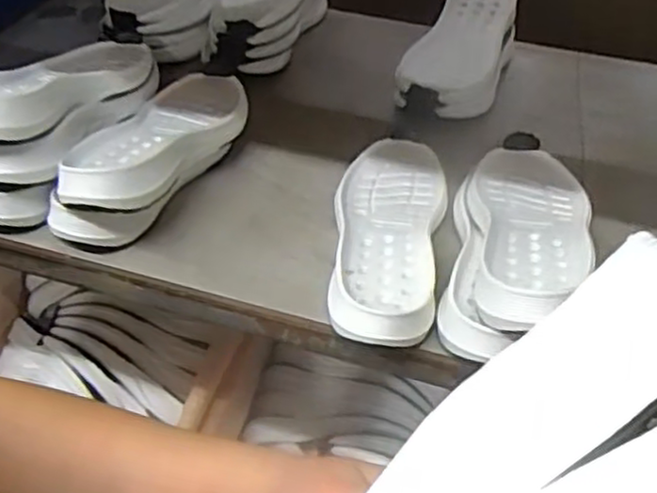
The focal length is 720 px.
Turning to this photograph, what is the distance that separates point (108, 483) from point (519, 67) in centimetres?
82.9

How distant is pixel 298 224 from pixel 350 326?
168mm

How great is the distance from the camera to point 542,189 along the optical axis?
71.7cm

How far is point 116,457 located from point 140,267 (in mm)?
291

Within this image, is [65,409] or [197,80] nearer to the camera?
[65,409]

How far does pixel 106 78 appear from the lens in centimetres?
74.5

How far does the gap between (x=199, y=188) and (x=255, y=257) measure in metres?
0.124

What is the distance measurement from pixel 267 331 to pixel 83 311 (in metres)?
0.634

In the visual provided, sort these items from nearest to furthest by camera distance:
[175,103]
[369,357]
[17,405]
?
1. [17,405]
2. [369,357]
3. [175,103]

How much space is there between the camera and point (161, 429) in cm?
39.5

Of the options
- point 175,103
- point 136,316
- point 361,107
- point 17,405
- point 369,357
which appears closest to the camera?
point 17,405

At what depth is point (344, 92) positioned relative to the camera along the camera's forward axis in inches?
36.63

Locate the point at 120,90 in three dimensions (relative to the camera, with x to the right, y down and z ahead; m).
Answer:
(-0.221, -0.166, 0.765)

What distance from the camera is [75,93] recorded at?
2.344ft

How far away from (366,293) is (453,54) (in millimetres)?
421

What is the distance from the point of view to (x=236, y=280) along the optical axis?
0.643 meters

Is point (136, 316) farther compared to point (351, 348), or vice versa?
point (136, 316)

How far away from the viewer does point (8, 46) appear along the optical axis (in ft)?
3.264

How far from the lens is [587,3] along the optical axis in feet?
5.811

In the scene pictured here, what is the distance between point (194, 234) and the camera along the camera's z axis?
0.698 metres

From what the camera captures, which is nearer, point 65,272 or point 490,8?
point 65,272

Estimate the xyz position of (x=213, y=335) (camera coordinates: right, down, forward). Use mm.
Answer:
(-185, 143, 1145)

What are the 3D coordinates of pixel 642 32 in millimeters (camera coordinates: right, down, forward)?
(742, -506, 1774)
